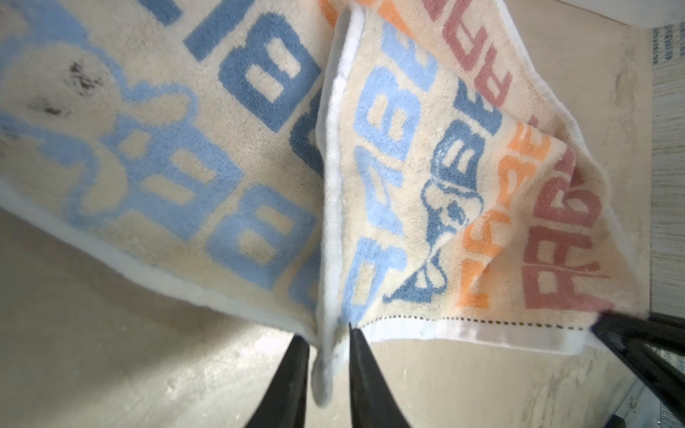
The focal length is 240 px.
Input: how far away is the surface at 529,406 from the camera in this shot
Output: About 23.6 cm.
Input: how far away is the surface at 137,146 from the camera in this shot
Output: About 9.2 cm.
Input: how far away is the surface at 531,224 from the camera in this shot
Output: About 19.9 cm.
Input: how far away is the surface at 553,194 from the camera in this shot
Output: About 20.4 cm.
